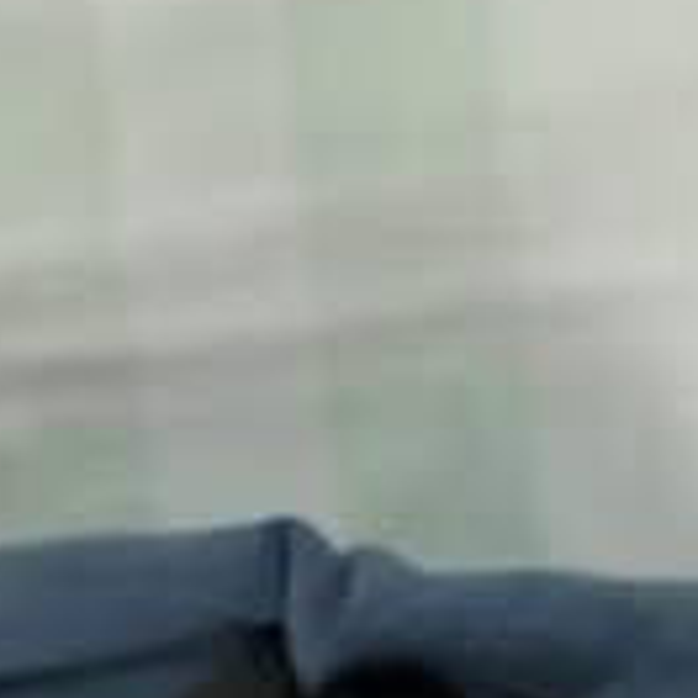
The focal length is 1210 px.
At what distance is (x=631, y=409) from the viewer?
225mm

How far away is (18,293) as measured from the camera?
0.856 feet

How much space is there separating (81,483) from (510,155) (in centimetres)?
11.3

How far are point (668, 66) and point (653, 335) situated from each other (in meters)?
0.048

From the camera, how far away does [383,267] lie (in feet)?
0.780

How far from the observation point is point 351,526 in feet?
0.792

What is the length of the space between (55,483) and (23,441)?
0.47 inches

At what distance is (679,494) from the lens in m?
0.223

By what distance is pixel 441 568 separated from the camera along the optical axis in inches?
9.26

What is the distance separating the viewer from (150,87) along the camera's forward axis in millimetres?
250

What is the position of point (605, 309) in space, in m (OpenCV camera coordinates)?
(0.047, -0.007, 0.226)

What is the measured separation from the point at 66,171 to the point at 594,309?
113 millimetres

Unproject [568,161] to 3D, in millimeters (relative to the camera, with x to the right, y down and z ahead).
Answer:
(40, -35, 227)

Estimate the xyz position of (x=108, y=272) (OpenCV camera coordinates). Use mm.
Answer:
(-51, -16, 255)

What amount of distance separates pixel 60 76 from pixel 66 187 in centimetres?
2.3

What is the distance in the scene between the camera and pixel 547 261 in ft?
0.750

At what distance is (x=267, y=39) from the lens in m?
0.243

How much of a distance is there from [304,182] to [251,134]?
15mm
